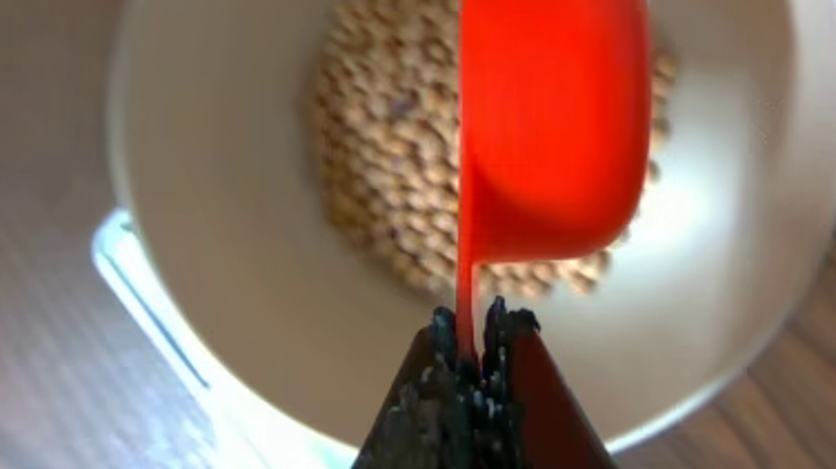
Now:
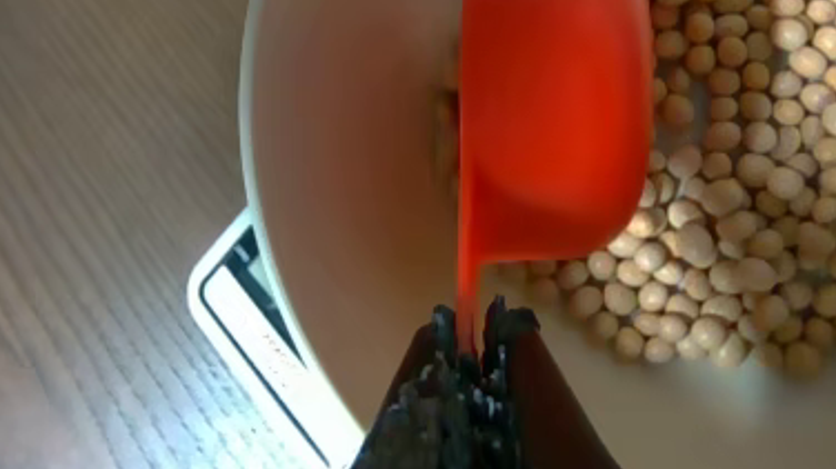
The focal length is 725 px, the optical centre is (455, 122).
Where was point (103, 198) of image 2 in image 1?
[27, 174]
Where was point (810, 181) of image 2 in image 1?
hidden
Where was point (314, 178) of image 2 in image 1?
[168, 162]
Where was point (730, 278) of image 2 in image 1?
hidden
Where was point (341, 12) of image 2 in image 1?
[192, 43]
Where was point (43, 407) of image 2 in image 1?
out of view
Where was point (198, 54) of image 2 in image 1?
[110, 55]
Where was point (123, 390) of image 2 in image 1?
[43, 332]
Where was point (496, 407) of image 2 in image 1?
on the gripper
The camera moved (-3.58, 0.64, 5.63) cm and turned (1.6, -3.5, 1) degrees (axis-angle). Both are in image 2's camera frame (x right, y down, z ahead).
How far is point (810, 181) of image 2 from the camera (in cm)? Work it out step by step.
Match in image 1: hidden, so can't triangulate
Depth by eye ≈ 15.3 cm
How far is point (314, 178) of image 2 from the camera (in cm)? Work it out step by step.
Match in image 1: (168, 162)
Lens distortion: small
Without the rotation = (168, 162) rotated by (-1.6, 3.5, -1) degrees = (218, 186)
Parallax in x = 218 - 314 = -96 px
Pixels from centre = 218 - 455 = -237 px
Depth = (focal length × move right - pixels from centre × move ahead) / parallax = (725 × (-3.58) - (-237) × 5.63) / (-96) = (-2595.5 - (-1334.31)) / (-96) = -1261.19 / (-96) = 13.1 cm
